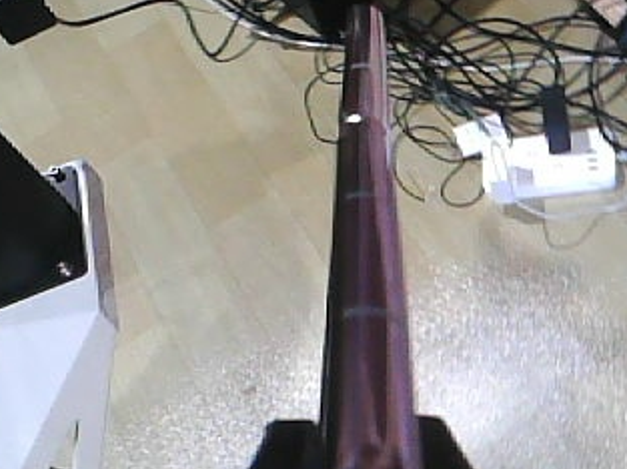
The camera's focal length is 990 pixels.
Which object lies further away from the lens, the spot at <209, 309> or the spot at <347, 463>?
The spot at <209, 309>
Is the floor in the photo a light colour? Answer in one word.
Yes
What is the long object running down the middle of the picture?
A shiny dark reddish-brown bar
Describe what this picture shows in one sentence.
A long, shiny reddish-brown bar extends over a pale floor, with tangled dark cables and a white power strip at the upper right and a white and black object at the left.
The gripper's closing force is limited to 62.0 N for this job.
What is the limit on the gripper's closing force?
The closing force is limited to 62.0 N.
What's the spatial distance between the spot at <209, 309> and the white power strip seen at <545, 165>?
0.5 m
Quick sanity check: the white power strip seen at <545, 165> more than 0.6 m out from the camera?
Yep
